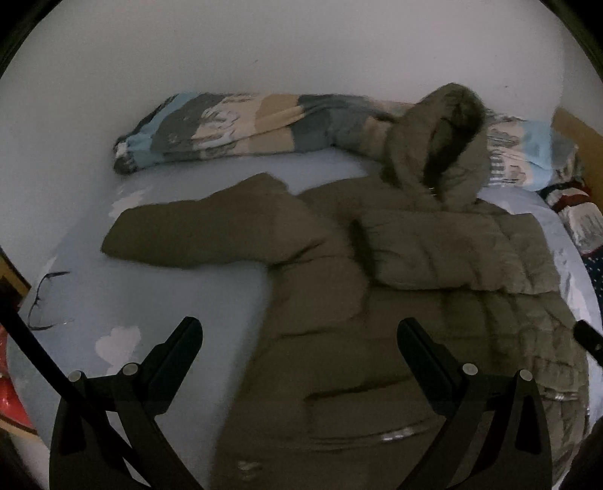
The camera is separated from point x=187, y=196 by 0.459 m.
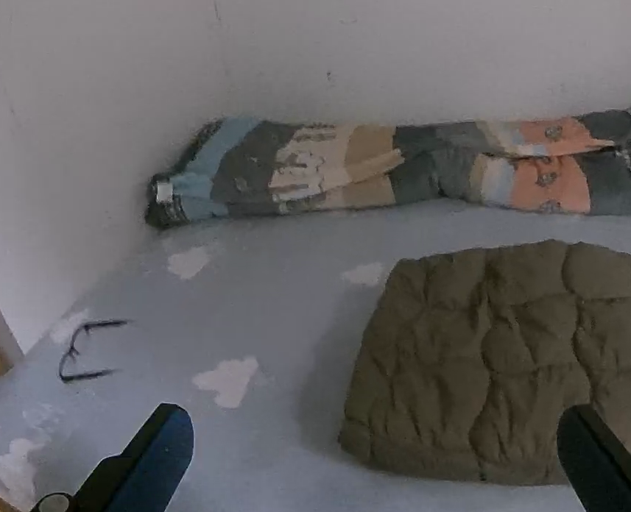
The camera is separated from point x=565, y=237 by 0.765 m.
